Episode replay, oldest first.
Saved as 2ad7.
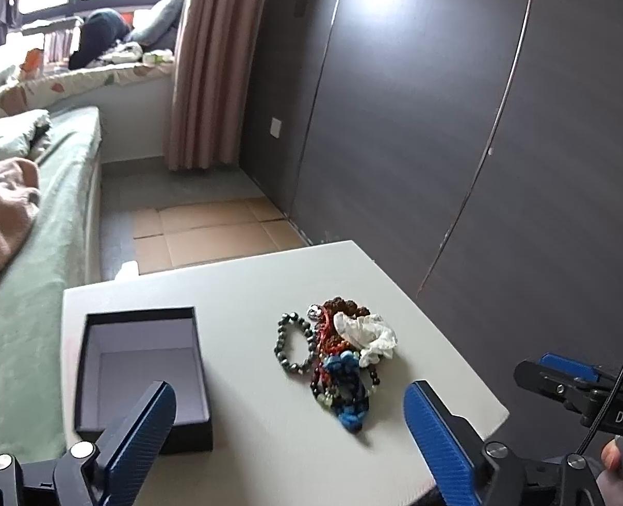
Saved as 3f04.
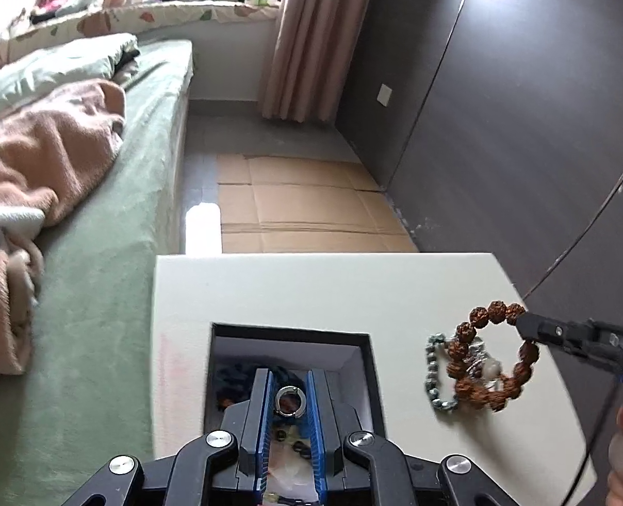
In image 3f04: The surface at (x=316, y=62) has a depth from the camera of 1.336 metres.
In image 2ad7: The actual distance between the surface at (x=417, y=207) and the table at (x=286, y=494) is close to 0.763 metres.
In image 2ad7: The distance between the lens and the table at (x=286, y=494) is 0.193 metres.
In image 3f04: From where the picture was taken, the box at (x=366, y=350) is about 0.197 metres away.
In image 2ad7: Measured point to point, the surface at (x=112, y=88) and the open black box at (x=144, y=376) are 1.636 metres apart.
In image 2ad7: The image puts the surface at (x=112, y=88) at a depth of 1.243 metres.
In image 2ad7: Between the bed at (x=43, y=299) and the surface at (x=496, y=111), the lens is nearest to the bed at (x=43, y=299).
